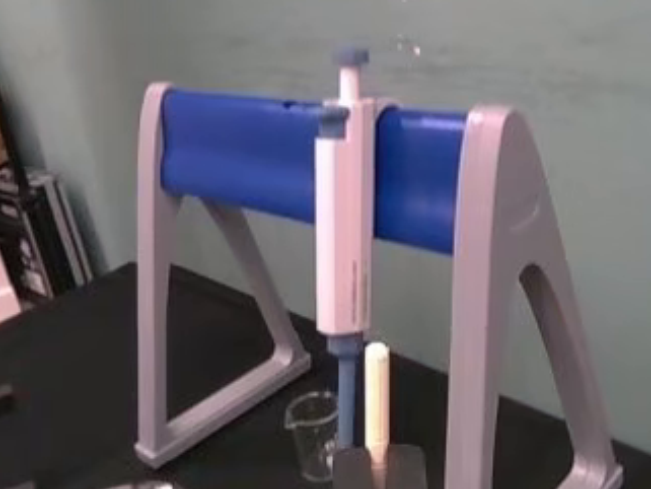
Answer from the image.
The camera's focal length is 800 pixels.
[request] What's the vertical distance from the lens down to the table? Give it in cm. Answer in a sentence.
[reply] It's 37.5 centimeters up.
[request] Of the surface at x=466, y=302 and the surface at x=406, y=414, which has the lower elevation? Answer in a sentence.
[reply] The surface at x=406, y=414 is lower.
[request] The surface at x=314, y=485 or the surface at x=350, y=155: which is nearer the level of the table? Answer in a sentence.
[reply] It's the surface at x=314, y=485.
